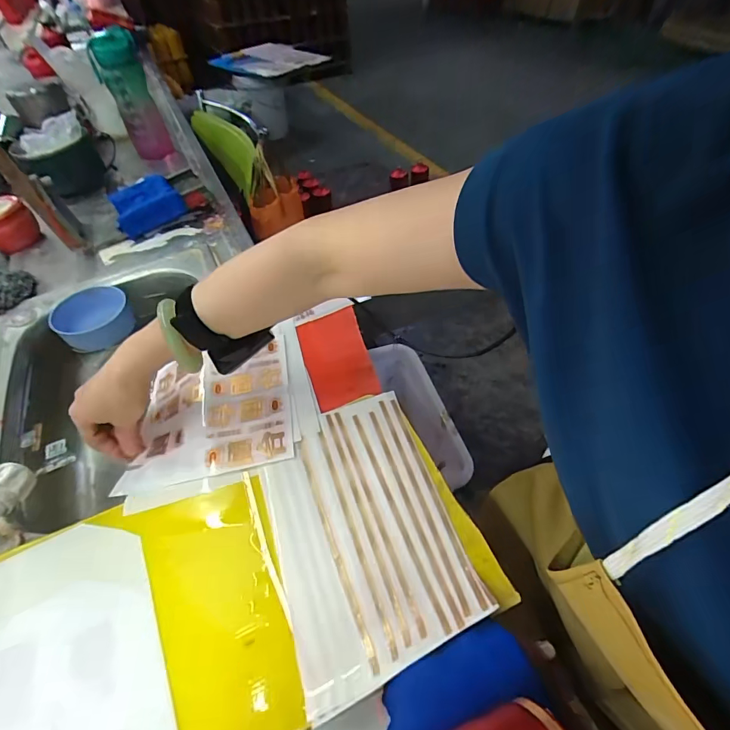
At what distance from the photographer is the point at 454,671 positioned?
0.892ft

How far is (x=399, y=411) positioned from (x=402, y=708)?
25.5 centimetres

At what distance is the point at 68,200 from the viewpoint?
958 millimetres

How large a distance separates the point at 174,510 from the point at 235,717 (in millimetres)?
179

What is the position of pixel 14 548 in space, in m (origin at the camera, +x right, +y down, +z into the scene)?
(-0.334, 0.175, 0.384)

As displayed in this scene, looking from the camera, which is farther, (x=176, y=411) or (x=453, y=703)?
(x=176, y=411)

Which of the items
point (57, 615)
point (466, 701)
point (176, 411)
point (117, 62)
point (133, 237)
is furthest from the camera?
point (117, 62)

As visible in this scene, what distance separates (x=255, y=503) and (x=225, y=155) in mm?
1000

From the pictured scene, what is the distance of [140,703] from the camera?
12.13 inches

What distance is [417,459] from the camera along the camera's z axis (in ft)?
1.36

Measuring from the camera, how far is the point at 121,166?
3.788 ft

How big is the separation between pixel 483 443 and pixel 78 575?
938mm

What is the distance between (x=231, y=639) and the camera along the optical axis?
1.090 ft

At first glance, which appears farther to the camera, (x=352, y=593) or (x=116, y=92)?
(x=116, y=92)

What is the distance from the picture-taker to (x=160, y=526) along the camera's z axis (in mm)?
389

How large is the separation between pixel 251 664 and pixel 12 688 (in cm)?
18.7

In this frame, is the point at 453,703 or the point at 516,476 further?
the point at 516,476

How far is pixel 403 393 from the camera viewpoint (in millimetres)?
1111

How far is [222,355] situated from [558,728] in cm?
37.6

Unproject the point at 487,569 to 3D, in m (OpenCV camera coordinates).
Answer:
(0.104, 0.174, 0.343)

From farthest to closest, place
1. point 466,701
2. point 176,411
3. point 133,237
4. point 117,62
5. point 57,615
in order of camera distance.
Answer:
point 117,62, point 133,237, point 176,411, point 57,615, point 466,701

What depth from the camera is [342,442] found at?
1.435 feet

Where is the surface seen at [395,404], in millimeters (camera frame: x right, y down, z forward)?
(34, 45, 457)
